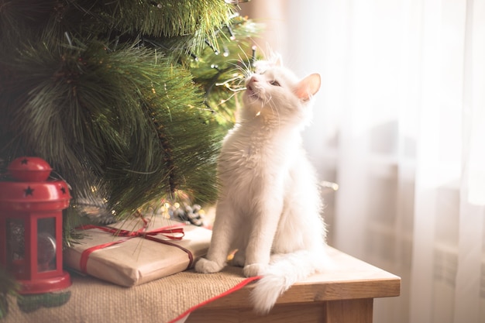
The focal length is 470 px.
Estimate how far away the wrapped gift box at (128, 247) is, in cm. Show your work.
Edge pixels: (65, 265), (211, 238)
Physical span ≈ 25.6 cm
Apparent span = √((211 − 65)² + (265 − 238)²) = 148 px
Distance from the camera = focal length × physical span ÷ apparent span = 470 × 25.6 ÷ 148 = 81.3 cm
